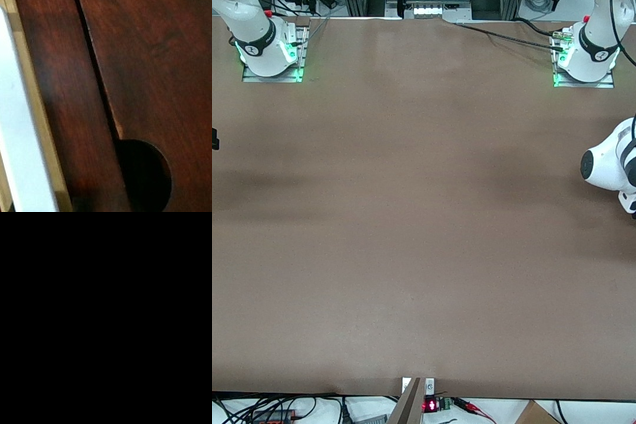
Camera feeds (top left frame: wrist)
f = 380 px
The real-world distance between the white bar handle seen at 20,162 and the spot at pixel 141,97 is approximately 0.069 m.
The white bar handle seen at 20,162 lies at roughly 0.136 m from the camera.
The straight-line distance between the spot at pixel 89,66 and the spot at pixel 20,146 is 0.055 m.
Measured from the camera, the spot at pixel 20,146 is 0.136 m away.
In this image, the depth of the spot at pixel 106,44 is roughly 0.175 m.
